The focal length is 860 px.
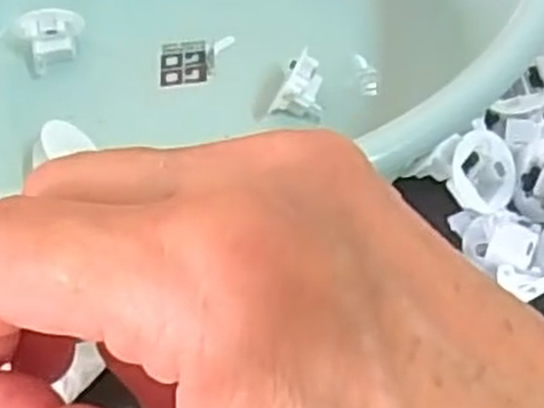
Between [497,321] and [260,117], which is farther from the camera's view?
[260,117]

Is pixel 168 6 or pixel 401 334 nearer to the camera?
pixel 401 334

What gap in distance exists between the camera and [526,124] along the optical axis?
35.8 cm

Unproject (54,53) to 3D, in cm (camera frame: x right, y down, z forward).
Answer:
(-10.3, -7.1, 40.2)

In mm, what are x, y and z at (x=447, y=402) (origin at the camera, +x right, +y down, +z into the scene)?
(26, 29, 127)

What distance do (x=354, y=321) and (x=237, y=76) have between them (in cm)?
28.9

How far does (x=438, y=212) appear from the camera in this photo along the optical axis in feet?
1.156

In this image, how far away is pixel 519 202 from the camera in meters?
0.347

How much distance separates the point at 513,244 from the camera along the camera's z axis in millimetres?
324

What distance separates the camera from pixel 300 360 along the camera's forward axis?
0.119 meters

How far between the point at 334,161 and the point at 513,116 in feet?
0.811

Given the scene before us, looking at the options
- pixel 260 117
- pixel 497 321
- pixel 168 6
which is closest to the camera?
pixel 497 321

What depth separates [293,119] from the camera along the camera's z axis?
381 mm

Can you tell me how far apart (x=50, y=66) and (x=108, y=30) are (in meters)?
0.036

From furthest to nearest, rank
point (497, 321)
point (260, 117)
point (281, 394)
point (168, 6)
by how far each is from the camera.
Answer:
point (168, 6)
point (260, 117)
point (497, 321)
point (281, 394)

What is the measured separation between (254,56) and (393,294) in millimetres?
292

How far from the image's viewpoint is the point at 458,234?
341 mm

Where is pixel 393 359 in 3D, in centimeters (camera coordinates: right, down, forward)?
(1.7, 2.2, 12.3)

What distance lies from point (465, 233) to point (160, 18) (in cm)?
19.0

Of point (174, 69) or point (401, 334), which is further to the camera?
point (174, 69)

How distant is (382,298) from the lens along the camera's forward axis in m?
0.125

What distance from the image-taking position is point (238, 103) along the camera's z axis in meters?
0.390
